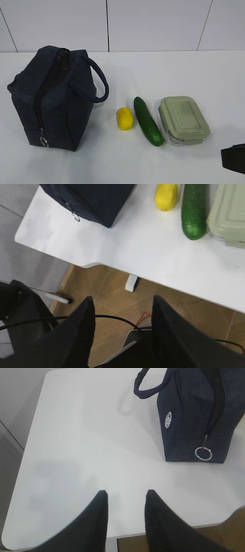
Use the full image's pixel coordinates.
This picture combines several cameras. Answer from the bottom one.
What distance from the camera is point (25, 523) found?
351mm

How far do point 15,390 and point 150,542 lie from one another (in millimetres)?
764

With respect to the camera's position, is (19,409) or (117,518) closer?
(117,518)

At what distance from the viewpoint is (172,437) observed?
0.360m

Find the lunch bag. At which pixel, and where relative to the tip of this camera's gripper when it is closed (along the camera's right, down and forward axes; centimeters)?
(197, 414), offset (11.8, -9.5, 18.4)

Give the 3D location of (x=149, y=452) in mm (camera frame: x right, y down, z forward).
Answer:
(61, -4, 429)

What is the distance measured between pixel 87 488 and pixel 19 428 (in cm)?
60.0

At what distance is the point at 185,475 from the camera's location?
0.385 m

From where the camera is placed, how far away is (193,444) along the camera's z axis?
0.350m

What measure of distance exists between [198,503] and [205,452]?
0.318 feet

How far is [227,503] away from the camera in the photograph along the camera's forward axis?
0.341m

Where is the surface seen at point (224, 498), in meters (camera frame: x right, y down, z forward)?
(0.187, 0.081, 0.348)

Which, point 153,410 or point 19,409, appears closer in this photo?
point 153,410

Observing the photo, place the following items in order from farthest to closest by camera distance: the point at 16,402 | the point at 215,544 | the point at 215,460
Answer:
the point at 16,402, the point at 215,460, the point at 215,544

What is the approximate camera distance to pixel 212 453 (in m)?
0.364

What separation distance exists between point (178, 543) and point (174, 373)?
326 mm

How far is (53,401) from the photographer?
1.911 ft

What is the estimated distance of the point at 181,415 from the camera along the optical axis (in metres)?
0.320
